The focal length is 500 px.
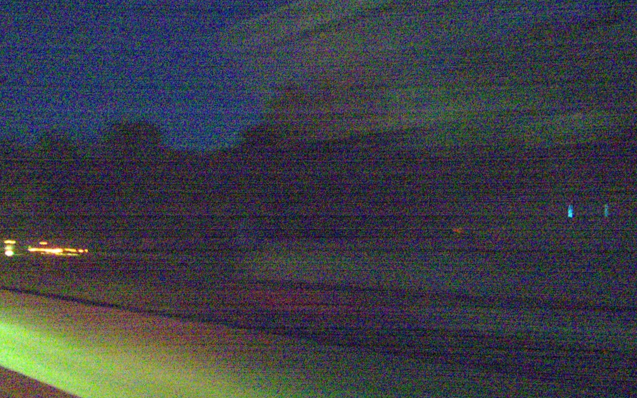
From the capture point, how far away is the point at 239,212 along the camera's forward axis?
115 ft

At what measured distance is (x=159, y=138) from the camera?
167ft

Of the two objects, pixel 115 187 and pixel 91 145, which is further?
pixel 91 145

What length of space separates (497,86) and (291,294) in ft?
40.2

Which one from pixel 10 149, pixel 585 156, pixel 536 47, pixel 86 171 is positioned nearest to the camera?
pixel 536 47

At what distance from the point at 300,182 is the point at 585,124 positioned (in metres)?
17.3

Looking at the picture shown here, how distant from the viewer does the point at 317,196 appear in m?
30.9

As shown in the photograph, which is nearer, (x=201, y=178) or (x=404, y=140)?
(x=404, y=140)

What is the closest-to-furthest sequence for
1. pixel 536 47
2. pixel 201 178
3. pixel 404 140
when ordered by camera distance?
pixel 536 47 < pixel 404 140 < pixel 201 178

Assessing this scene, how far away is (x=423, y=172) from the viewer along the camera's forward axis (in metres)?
30.0

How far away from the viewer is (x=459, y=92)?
3998mm

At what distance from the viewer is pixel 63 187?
4948 cm

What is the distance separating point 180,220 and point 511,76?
121 feet

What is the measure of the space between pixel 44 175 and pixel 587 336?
60262mm

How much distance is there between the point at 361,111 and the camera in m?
4.95

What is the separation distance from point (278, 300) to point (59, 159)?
173 feet

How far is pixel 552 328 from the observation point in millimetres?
2899

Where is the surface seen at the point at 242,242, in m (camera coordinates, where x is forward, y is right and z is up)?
(30.87, -4.81, -2.65)

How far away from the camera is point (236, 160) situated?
41.0 meters

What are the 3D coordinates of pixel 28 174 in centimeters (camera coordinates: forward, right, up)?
(5687, -3507, 294)

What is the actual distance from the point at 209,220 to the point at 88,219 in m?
21.4

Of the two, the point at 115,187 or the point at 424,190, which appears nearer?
the point at 424,190

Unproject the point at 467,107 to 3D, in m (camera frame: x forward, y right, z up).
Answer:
(3.94, 1.10, 0.66)
